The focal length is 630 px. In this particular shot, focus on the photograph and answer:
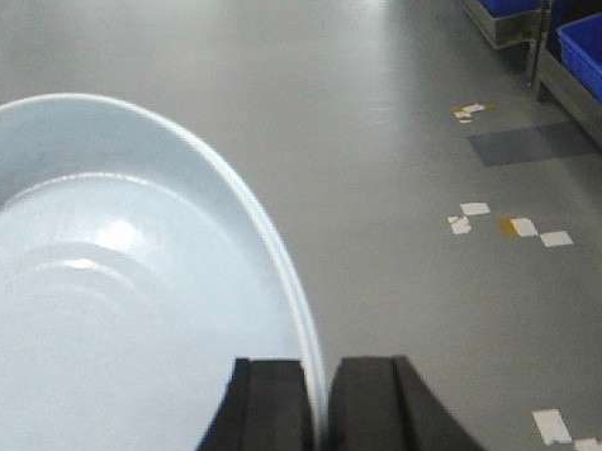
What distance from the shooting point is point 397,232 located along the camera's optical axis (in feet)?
5.349

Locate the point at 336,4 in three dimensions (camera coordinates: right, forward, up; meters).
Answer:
(0.158, 2.839, 0.973)

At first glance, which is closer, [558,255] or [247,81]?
[558,255]

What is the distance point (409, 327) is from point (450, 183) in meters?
0.547

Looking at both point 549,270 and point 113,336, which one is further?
point 549,270

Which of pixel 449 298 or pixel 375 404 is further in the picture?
pixel 449 298

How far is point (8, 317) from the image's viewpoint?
190 millimetres

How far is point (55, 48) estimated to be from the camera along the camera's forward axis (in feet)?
9.083

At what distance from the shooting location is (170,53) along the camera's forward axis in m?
2.620

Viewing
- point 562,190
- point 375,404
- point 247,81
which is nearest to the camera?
point 375,404

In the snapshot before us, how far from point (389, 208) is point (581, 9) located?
890 mm

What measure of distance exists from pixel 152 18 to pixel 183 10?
0.142 meters

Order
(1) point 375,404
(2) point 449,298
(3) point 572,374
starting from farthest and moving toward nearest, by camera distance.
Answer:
(2) point 449,298 → (3) point 572,374 → (1) point 375,404

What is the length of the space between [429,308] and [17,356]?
129.4 centimetres

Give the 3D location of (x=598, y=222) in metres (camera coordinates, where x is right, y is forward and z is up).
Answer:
(0.735, 1.574, 0.008)

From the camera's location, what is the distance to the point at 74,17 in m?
3.045

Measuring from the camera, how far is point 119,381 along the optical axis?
0.565 feet

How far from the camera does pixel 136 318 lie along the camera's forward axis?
175 mm

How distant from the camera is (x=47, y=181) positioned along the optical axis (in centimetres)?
19.5

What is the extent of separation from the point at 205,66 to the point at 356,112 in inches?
28.02

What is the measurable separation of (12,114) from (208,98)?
7.117ft

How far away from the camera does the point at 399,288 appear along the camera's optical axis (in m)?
1.477

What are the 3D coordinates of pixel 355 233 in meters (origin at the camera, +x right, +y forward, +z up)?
(0.141, 1.643, -0.021)
